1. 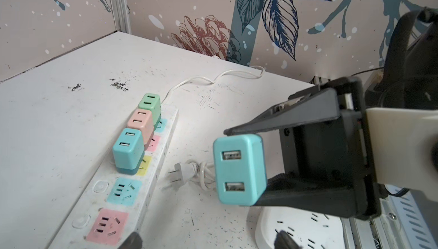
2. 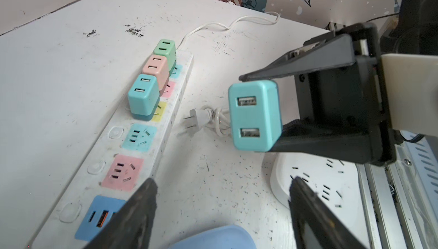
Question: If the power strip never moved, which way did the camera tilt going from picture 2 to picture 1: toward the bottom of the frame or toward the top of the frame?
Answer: toward the top of the frame

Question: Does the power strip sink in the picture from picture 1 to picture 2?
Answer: no

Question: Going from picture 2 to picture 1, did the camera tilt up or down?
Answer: up

